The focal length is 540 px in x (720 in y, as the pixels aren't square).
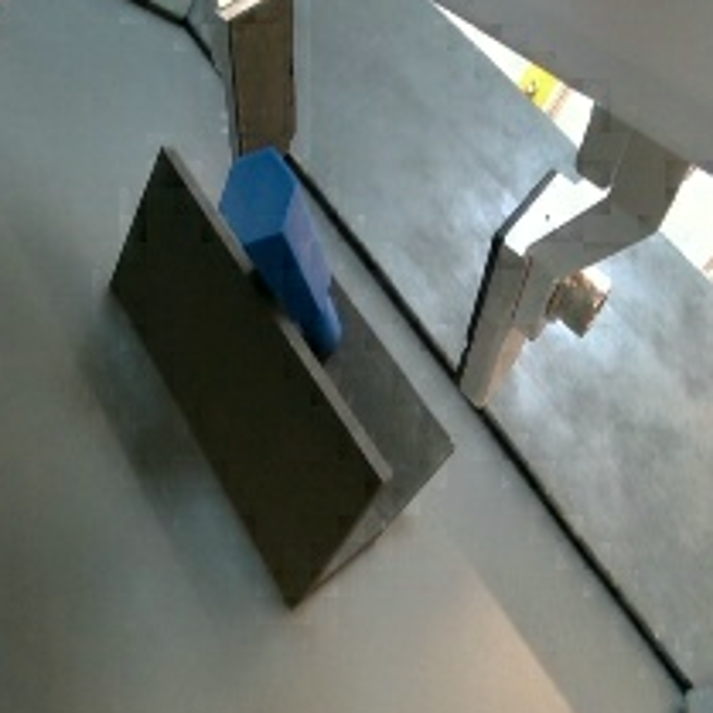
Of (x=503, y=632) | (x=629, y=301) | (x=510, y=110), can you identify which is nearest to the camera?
(x=503, y=632)

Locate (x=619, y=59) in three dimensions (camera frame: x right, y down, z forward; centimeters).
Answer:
(3.1, -2.6, 6.4)

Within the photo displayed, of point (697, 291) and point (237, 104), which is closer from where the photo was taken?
point (237, 104)

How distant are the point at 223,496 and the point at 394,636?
0.238ft

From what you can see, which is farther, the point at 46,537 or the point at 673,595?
the point at 673,595

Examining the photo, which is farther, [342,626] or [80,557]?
[342,626]

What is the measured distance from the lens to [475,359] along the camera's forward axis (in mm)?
119

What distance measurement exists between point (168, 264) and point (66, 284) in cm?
4.0

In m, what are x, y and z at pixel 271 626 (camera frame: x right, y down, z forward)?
(-0.026, 0.062, 0.161)

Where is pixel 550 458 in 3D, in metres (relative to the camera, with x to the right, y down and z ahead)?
(0.130, 0.052, 0.365)

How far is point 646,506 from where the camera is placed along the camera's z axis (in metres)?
0.358

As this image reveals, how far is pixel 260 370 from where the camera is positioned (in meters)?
0.171

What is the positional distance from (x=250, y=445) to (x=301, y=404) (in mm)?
24

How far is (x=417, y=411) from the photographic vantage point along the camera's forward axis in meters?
0.231

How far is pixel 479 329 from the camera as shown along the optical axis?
4.52 inches

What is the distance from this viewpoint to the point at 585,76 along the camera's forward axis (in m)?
0.067

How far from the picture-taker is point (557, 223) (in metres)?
0.101

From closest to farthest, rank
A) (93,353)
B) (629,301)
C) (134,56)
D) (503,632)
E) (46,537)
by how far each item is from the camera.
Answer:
(46,537) → (93,353) → (503,632) → (134,56) → (629,301)

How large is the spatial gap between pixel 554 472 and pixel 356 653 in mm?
227

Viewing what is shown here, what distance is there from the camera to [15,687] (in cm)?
10.8

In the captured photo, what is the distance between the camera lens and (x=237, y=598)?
15.9 centimetres

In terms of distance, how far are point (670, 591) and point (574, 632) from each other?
99mm

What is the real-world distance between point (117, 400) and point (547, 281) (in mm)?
138
